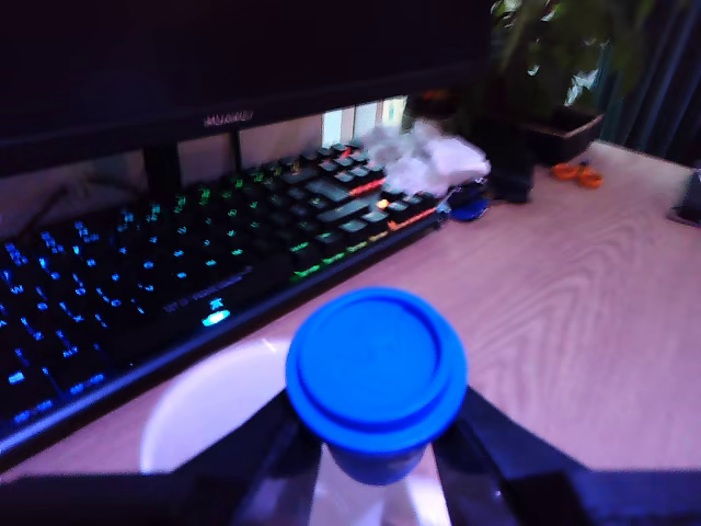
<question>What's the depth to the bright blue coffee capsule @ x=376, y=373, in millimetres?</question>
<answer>About 95 mm</answer>
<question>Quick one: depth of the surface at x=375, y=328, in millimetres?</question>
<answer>About 103 mm</answer>
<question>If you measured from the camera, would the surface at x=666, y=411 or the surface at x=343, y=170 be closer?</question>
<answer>The surface at x=666, y=411</answer>
